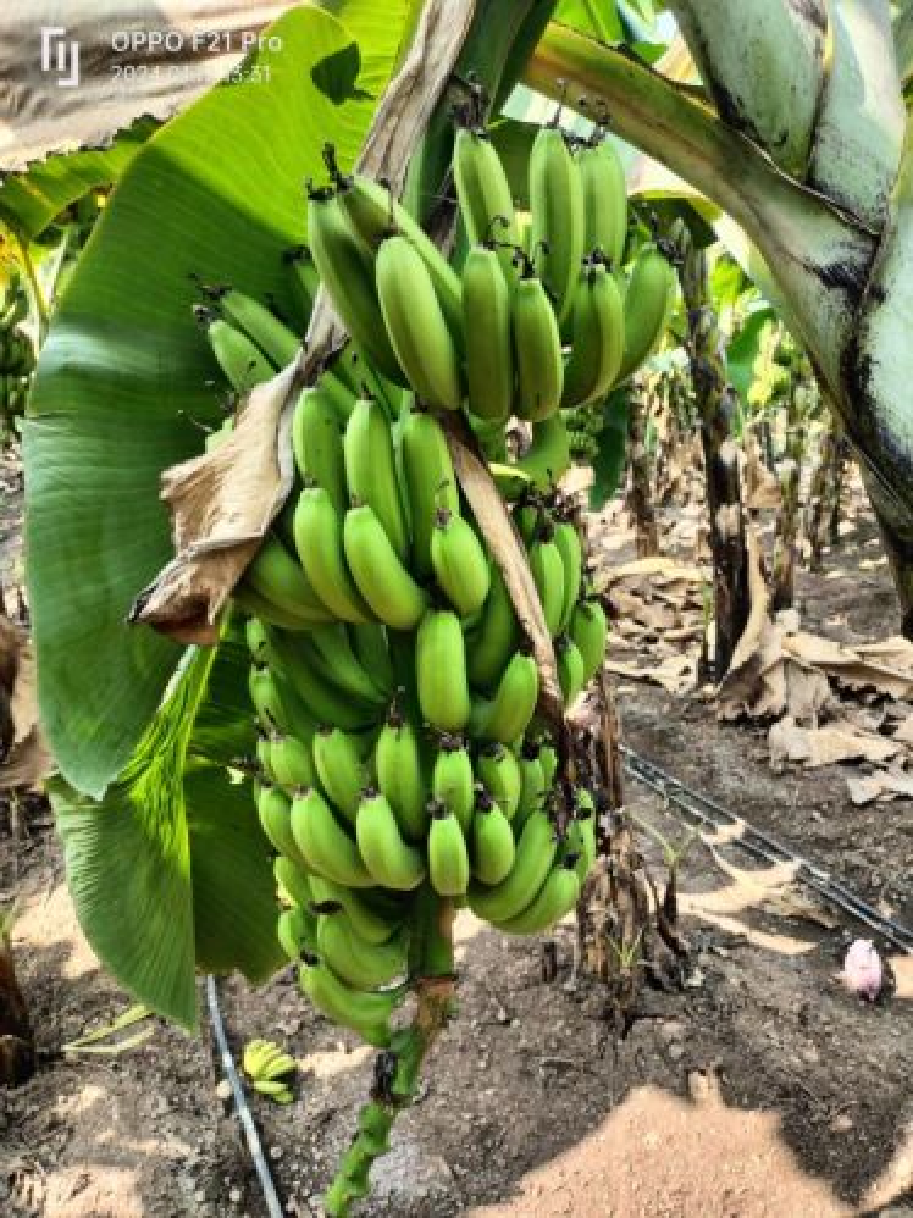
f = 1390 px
[request] Compute the depth of the green banana seen at [557, 216] in camera coordinates. [m]
[reply] 1.25
[request] Estimate the distance from the camera to the green banana leaf seen at [174, 853]. [m]
[reply] 1.52
[request] Depth to pixel [179, 201], please. [m]
[reply] 1.36
[request] Is the distance from the camera to pixel [794, 748] greater than the distance to pixel [379, 579]?
[reply] Yep
